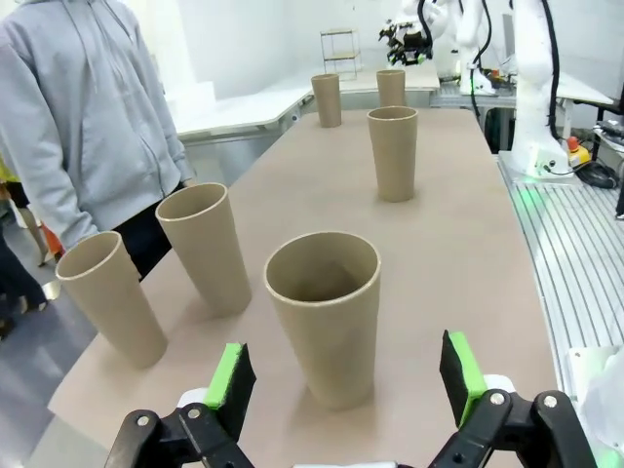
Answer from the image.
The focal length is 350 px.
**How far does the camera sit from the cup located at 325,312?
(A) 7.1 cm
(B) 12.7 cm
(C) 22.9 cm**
C

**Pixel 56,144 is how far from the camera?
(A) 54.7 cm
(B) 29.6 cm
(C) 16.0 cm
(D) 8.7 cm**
A

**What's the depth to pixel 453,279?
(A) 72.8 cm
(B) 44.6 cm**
B

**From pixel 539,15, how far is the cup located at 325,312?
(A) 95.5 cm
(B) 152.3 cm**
A

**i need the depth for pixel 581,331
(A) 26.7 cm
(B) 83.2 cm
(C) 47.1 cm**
C

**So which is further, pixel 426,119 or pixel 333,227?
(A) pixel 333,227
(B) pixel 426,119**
B

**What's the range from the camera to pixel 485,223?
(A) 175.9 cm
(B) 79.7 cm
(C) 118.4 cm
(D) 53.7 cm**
D

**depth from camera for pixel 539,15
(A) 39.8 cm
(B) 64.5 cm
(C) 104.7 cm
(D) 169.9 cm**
B

